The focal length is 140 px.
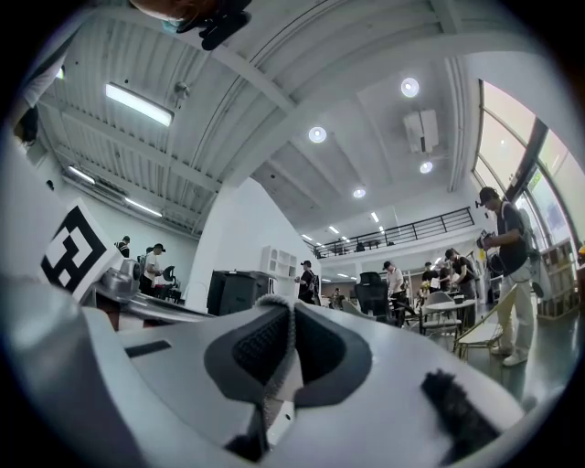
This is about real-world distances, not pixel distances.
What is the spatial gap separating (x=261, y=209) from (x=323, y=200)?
504.8 centimetres

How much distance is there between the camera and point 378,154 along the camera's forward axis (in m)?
4.586

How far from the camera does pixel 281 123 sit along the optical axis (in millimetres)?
1157

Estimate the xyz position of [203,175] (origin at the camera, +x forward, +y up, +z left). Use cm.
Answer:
(205.3, 105.7, 163.3)

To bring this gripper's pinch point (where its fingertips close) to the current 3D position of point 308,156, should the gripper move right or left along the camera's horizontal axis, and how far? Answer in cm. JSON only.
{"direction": "right", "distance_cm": 52.5}

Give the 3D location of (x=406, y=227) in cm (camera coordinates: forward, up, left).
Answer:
(497.6, 36.9, -473.6)

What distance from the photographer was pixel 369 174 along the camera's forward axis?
551.1 cm

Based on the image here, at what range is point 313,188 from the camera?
22.642 ft

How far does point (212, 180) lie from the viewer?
2.165 meters

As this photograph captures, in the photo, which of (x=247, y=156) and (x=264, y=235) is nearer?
(x=247, y=156)

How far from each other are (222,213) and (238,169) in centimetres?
65.4

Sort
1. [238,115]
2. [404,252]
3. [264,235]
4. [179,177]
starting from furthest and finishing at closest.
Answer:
1. [404,252]
2. [264,235]
3. [179,177]
4. [238,115]

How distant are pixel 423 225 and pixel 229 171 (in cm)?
668.4

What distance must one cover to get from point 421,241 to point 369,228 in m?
3.003

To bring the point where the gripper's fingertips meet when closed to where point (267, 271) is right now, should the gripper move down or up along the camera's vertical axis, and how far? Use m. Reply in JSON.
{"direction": "down", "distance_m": 0.725}

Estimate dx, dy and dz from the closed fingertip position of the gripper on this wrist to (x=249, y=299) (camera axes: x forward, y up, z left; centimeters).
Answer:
(129.8, -65.3, 50.1)

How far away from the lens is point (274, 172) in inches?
228.48

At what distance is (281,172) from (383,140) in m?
4.314

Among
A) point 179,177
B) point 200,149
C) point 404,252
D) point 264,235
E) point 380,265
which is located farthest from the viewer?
point 380,265

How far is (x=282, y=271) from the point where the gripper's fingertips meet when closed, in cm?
330.5

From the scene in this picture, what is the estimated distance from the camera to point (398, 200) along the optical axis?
514.4cm

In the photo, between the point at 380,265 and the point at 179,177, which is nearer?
the point at 179,177

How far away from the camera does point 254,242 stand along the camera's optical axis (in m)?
3.064

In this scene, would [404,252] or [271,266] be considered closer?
[271,266]

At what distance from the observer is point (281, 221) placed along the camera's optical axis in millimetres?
3998

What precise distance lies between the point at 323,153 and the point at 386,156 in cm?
257.6

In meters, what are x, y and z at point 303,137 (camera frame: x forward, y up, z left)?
(4.394, 3.584, -0.295)
